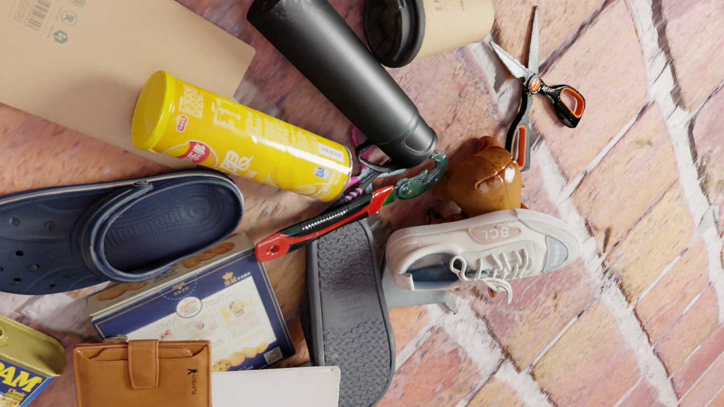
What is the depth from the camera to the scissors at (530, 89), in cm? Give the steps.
Edge pixels: (535, 6), (521, 171)
Real size parallel to the image plane ~ 23.1 cm
Apparent size = sqrt((535 - 521)**2 + (171 - 6)**2) = 166 px
Focal length ~ 520 px
Distance = focal length * real size / apparent size = 520 * 23.1 / 166 = 72.4 cm
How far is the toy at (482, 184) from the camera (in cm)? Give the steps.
Edge pixels: (432, 186), (523, 186)
Real size parallel to the image plane ~ 12.4 cm
Apparent size = 523 - 432 = 91 px
Distance = focal length * real size / apparent size = 520 * 12.4 / 91 = 70.9 cm
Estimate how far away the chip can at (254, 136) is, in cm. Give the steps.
Edge pixels: (136, 103), (345, 189)
Real size parallel to the image plane ~ 22.4 cm
Apparent size = sqrt((345 - 136)**2 + (189 - 103)**2) = 226 px
Distance = focal length * real size / apparent size = 520 * 22.4 / 226 = 51.5 cm
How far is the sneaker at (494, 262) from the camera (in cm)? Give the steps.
Edge pixels: (393, 278), (580, 243)
Real size parallel to the image plane ~ 22.9 cm
Apparent size = sqrt((580 - 393)**2 + (278 - 243)**2) = 190 px
Distance = focal length * real size / apparent size = 520 * 22.9 / 190 = 62.7 cm
